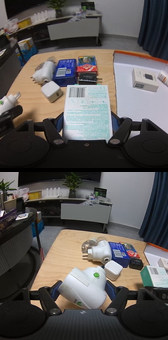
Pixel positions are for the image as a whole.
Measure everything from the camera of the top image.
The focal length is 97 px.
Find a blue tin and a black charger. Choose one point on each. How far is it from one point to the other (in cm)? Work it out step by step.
Blue tin: pixel (65, 71), depth ≈ 24.3 cm
Black charger: pixel (88, 77), depth ≈ 24.1 cm
Gap across the image ≈ 6.1 cm
Depth gap = 24.3 - 24.1 = 0.2 cm
Distance = sqrt(gap across the image^2 + depth gap^2) = sqrt(6.1^2 + 0.2^2) = 6.1 cm
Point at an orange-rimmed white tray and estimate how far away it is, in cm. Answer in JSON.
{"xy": [140, 55], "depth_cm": 26.9}
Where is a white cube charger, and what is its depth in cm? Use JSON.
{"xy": [51, 91], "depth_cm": 20.8}
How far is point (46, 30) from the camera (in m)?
1.02
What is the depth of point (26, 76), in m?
0.29
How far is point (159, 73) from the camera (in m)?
0.24
